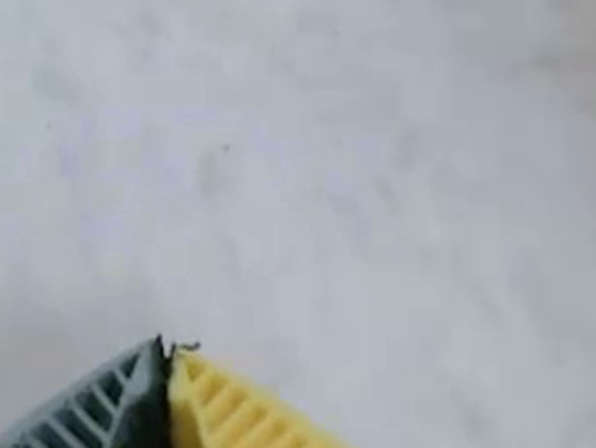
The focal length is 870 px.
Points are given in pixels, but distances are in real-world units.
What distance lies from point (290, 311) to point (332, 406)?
0.074 ft

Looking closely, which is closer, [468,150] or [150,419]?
[150,419]

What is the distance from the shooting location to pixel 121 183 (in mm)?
210

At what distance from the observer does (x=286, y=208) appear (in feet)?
0.67

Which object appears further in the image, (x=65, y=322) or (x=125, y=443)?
(x=65, y=322)

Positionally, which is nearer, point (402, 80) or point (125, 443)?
point (125, 443)

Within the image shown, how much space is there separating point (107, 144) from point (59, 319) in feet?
0.15

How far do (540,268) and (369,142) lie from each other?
4.7 cm

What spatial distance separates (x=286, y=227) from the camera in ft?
0.66

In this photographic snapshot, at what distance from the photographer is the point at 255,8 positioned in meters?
0.22

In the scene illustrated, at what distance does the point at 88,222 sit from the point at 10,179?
0.03 m

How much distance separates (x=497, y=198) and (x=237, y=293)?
0.201 feet

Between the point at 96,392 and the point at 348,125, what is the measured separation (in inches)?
4.22

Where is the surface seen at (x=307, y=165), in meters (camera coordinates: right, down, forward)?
(0.002, -0.014, 0.205)

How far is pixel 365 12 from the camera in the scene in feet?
0.71

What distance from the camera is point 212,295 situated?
199 millimetres

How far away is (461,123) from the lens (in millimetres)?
204

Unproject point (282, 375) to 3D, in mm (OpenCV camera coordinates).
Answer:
(-3, 33, 191)

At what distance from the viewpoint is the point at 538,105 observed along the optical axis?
203mm

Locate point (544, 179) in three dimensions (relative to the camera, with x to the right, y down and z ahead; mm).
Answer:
(54, -10, 198)

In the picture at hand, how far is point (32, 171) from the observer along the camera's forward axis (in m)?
0.21
